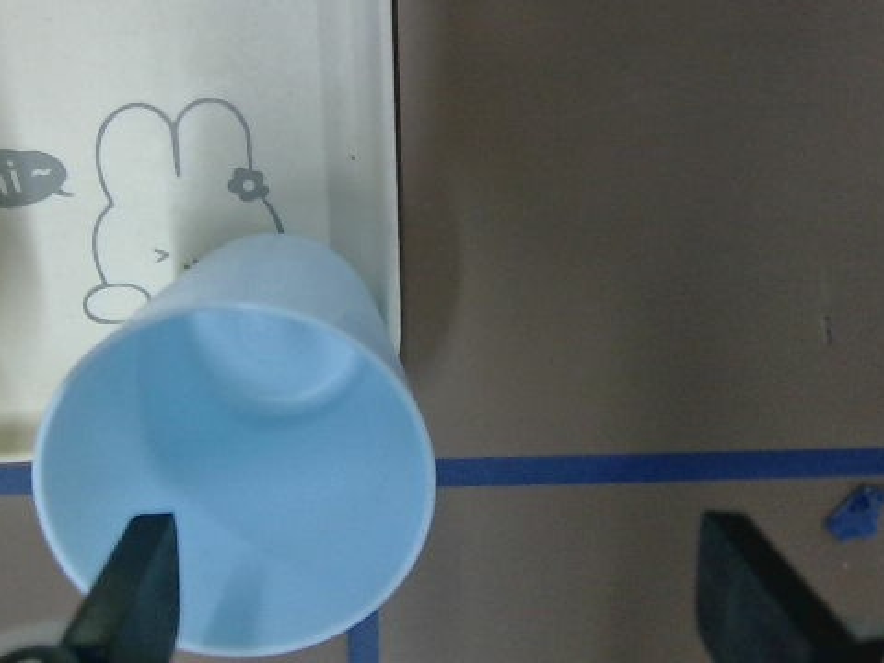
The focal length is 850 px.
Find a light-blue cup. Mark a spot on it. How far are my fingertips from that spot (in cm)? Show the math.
Where the fingertips would meet: at (446, 530), depth ≈ 16.0 cm
Light-blue cup: at (247, 409), depth ≈ 24.4 cm
Forward = object depth − fingertip depth = 24.4 − 16.0 = 8.4 cm
Right of the fingertips ≈ -5.0 cm
Down from the fingertips ≈ -0.5 cm
Total distance = √(forward² + right² + down²) = √(8.4² + (-5.0)² + (-0.5)²) = 9.8 cm
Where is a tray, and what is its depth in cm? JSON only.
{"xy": [91, 8], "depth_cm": 22.0}
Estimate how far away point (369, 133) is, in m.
0.230
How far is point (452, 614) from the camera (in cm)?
27.6
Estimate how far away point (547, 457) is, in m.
0.261
